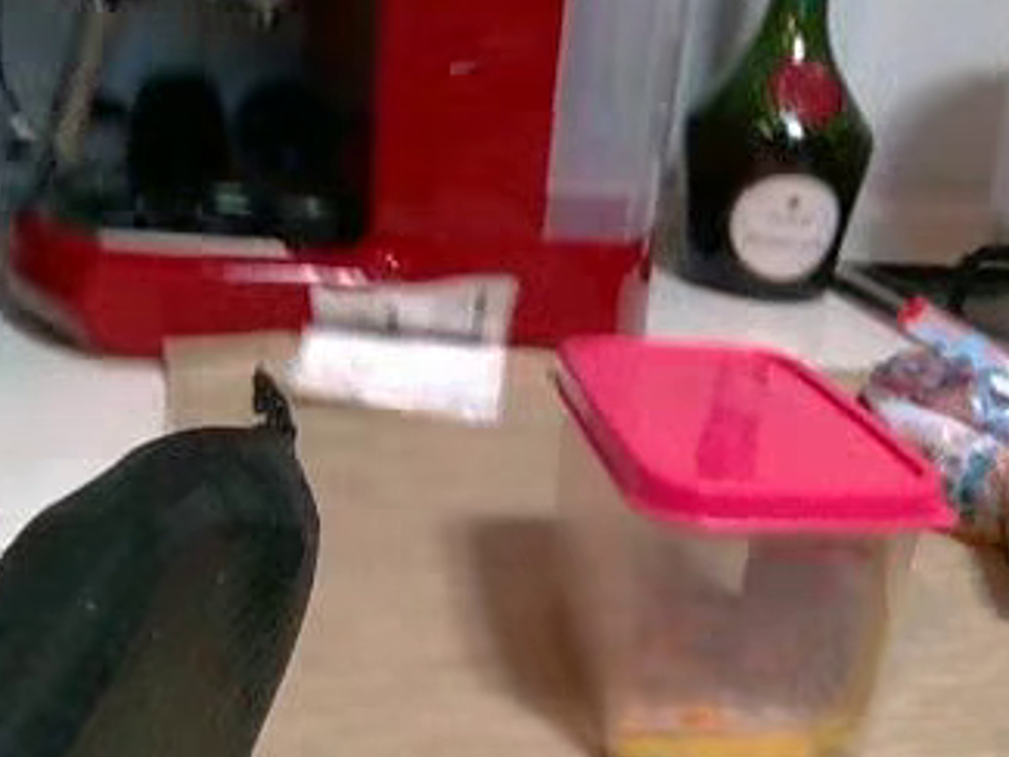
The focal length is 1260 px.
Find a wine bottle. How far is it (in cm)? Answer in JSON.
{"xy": [774, 150], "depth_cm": 62.3}
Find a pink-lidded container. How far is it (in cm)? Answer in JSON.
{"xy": [740, 513], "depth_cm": 22.4}
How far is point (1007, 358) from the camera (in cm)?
38.5
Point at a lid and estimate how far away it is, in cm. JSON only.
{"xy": [712, 435], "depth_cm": 25.0}
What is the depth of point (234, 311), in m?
0.449
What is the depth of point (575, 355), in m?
0.291
